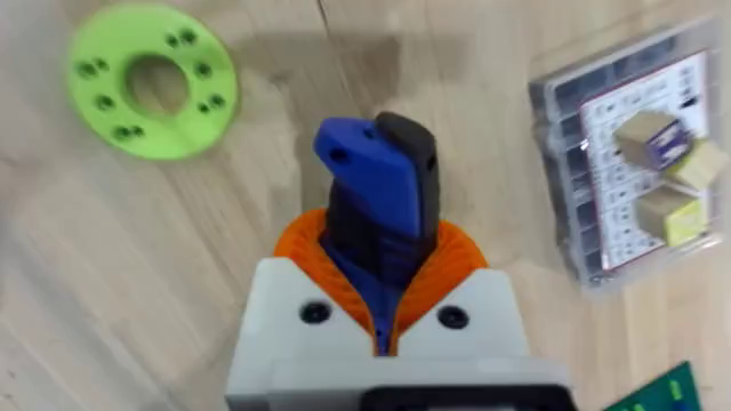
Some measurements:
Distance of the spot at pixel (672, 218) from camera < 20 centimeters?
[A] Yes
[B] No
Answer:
B
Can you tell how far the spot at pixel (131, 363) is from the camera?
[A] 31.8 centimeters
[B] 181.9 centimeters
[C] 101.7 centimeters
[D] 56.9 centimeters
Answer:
A
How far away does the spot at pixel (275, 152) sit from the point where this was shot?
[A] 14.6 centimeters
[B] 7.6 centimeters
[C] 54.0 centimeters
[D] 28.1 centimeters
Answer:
D
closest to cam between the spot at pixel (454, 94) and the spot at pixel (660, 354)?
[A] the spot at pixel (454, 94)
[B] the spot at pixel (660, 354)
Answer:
A
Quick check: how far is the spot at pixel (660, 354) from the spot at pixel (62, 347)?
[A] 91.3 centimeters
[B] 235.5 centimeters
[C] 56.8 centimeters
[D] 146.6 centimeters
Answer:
C
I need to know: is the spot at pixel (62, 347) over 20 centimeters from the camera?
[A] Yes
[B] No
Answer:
A
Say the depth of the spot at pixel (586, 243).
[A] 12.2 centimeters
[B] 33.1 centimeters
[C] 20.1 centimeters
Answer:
B
